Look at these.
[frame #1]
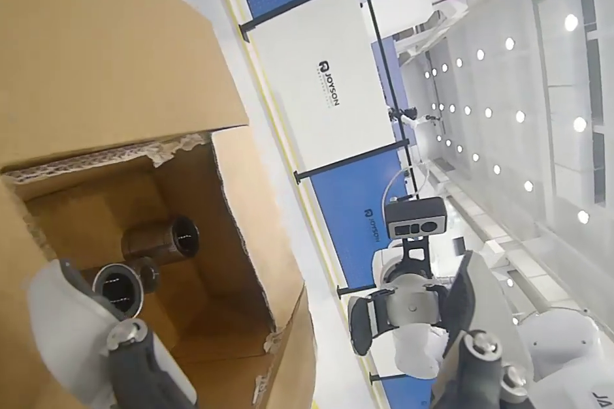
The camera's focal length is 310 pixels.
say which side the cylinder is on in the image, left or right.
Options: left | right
left

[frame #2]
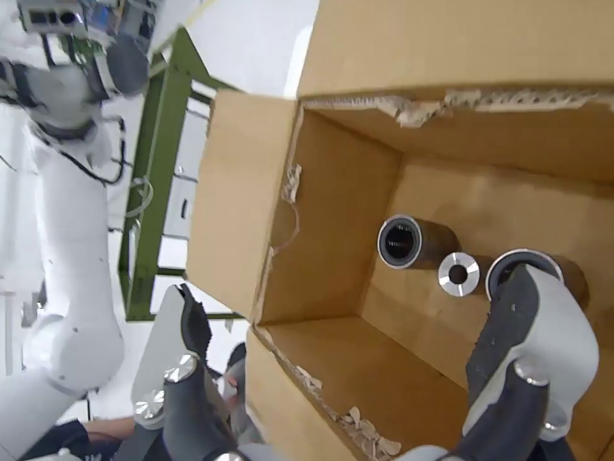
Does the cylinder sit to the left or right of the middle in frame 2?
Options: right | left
right

